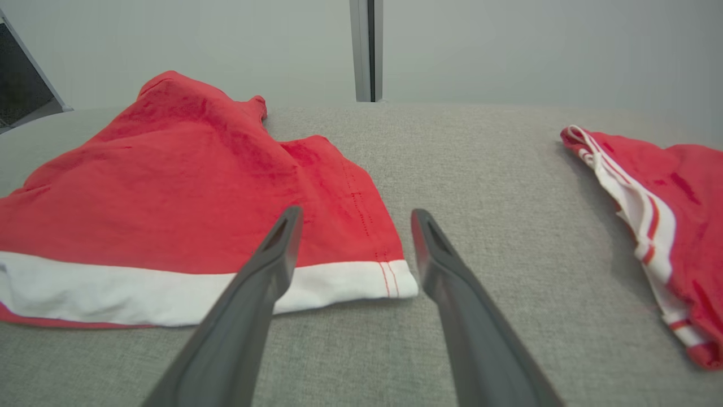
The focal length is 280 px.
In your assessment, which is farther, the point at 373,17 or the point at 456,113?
the point at 373,17

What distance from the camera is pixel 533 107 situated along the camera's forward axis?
0.344 metres

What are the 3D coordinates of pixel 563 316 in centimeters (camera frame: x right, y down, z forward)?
(10.5, 6.0, 13.9)

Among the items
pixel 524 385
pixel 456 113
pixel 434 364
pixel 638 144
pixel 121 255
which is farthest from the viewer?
pixel 456 113

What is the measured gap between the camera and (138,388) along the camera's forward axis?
0.416ft

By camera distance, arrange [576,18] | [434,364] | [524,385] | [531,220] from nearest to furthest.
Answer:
[524,385] → [434,364] → [531,220] → [576,18]

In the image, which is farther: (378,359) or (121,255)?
(121,255)

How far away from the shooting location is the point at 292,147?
0.746 feet

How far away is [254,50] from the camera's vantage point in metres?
0.631

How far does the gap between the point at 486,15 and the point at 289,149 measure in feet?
1.750

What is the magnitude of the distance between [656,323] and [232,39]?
0.790m

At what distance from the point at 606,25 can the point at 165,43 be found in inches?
37.51

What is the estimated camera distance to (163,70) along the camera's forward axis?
2.293ft

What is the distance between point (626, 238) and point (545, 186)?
60mm

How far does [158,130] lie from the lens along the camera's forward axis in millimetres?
213

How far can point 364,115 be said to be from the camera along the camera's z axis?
337 millimetres

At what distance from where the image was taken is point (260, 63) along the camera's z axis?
2.125 ft

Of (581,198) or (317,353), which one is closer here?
(317,353)

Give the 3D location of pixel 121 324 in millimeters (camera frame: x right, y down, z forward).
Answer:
(-132, 69, 148)

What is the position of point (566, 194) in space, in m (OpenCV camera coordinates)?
(0.156, -0.004, 0.205)

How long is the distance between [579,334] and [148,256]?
0.781 feet

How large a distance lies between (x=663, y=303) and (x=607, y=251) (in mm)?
39

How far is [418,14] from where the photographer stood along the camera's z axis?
548 millimetres
